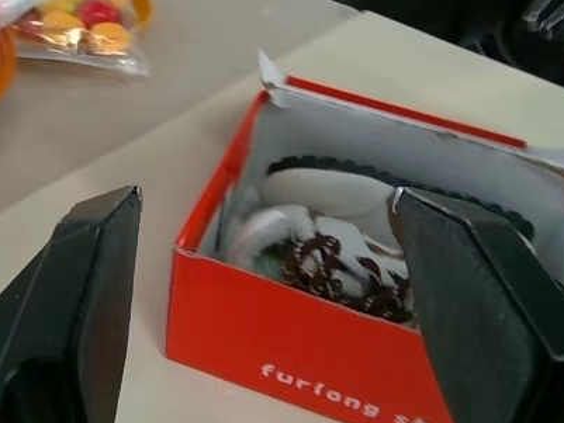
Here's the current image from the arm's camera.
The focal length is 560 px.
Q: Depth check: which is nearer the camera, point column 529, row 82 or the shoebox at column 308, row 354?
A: the shoebox at column 308, row 354
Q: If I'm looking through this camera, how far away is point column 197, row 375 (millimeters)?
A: about 260 mm
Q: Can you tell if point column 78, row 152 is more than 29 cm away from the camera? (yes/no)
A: yes
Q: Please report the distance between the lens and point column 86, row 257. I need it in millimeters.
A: about 69 mm
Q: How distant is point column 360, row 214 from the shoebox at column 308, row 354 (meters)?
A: about 0.084 m
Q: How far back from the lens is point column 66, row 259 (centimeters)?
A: about 6.9 cm
